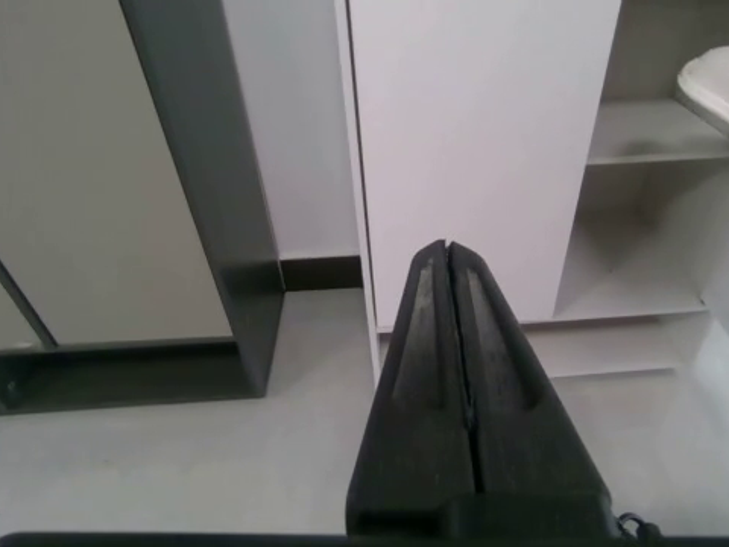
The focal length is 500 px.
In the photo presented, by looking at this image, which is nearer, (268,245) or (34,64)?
(34,64)

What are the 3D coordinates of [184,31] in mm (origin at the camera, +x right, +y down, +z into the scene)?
(-185, -251, 534)

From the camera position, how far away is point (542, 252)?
577mm

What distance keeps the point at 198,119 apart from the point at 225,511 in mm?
464

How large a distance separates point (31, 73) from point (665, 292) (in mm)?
757

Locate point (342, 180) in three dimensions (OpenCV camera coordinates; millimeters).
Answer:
(-33, -148, 802)

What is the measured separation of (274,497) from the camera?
623 millimetres

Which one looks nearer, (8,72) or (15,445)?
(8,72)

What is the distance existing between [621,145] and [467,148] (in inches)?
8.03

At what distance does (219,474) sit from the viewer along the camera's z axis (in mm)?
657

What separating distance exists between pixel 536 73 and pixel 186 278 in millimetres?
448

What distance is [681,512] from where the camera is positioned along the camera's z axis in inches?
21.75

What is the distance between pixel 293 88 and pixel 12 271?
413 mm

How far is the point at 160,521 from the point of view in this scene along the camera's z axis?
24.36 inches

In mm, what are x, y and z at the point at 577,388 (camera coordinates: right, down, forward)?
(315, 170, 703)

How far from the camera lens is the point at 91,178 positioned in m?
0.530

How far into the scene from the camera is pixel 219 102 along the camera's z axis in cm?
63.5

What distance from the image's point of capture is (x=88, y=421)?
0.744 meters

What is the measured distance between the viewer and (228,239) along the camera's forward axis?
0.646 meters

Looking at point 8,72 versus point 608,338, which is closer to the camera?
point 8,72

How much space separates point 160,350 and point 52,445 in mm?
184
